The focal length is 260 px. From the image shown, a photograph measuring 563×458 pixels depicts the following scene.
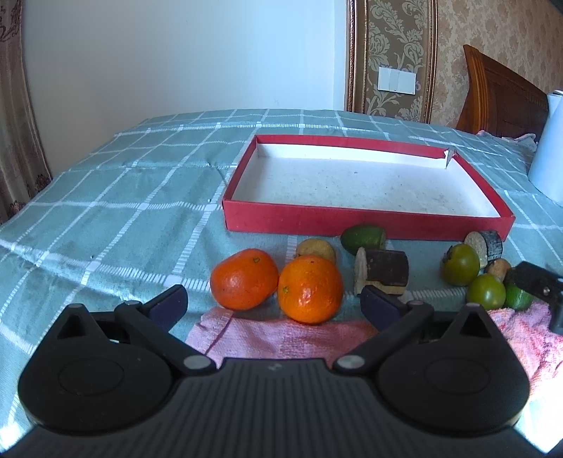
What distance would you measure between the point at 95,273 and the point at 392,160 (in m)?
0.405

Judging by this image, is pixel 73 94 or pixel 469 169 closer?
pixel 469 169

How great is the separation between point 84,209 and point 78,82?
2.580 ft

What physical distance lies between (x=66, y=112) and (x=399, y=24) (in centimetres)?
129.1

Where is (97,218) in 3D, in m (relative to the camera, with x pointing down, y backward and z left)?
(-0.006, -0.268, 0.215)

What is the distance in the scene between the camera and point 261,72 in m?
0.804

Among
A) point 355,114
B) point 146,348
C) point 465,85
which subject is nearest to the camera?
point 146,348

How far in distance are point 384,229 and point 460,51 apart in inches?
47.83

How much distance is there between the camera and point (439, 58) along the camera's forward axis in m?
0.790

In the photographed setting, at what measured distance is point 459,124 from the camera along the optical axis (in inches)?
37.65

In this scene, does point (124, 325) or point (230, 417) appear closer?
point (230, 417)

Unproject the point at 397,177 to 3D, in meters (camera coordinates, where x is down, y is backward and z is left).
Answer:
(-0.063, -0.329, -0.170)

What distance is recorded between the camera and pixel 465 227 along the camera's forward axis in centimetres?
20.6

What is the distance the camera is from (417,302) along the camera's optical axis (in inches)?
3.73

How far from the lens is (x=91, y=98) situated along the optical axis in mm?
718

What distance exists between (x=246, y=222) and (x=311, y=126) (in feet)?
1.222

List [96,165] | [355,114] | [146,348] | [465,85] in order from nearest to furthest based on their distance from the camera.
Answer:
[146,348] → [96,165] → [355,114] → [465,85]

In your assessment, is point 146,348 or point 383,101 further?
point 383,101

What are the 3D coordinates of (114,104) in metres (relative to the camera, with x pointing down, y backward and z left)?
(-0.433, -0.757, 0.584)

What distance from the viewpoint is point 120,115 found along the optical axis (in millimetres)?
788

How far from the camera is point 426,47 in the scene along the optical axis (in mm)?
718

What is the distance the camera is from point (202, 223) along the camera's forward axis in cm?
25.6

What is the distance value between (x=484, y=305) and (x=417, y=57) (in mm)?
999
